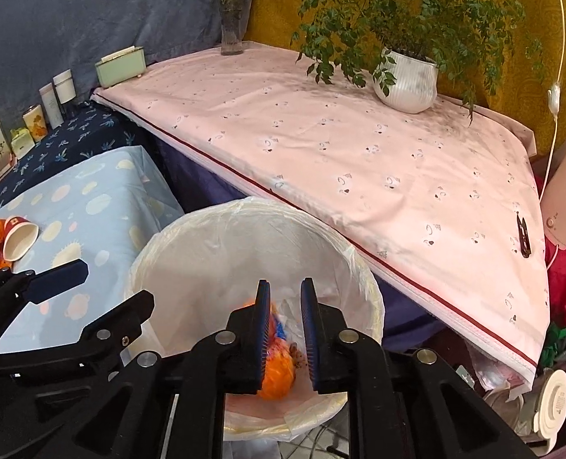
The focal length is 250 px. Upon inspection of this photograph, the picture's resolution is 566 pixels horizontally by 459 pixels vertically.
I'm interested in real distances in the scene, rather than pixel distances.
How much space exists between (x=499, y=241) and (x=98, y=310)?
51.1 cm

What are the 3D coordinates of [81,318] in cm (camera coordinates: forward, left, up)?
(21.2, 23.1, -10.3)

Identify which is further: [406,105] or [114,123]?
[114,123]

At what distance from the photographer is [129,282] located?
8.40 inches

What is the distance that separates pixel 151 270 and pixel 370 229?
238 mm

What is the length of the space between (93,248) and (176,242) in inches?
5.30

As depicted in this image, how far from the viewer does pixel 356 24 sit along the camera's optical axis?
41.3 centimetres

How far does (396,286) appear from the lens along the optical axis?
24.9 centimetres

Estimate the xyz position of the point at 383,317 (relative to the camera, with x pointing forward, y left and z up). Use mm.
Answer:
(217, -93, -83)

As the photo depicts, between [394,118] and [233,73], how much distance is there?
18.92 inches

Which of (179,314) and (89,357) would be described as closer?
(89,357)

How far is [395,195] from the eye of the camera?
0.993 feet

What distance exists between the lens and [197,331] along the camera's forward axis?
0.343 meters

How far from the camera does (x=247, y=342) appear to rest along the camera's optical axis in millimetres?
81

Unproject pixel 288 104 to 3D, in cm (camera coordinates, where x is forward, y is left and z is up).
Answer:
(47.9, -1.0, 25.6)

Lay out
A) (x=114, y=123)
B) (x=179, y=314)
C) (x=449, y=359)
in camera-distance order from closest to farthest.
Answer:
1. (x=179, y=314)
2. (x=449, y=359)
3. (x=114, y=123)

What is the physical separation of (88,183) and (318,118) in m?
0.448

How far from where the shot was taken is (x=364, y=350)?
0.232ft

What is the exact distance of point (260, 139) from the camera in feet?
1.203

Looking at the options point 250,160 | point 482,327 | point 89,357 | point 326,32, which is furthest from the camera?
point 326,32

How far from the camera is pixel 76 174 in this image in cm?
38.7

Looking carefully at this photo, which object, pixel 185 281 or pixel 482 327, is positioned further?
pixel 185 281

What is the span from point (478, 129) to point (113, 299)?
0.825 m
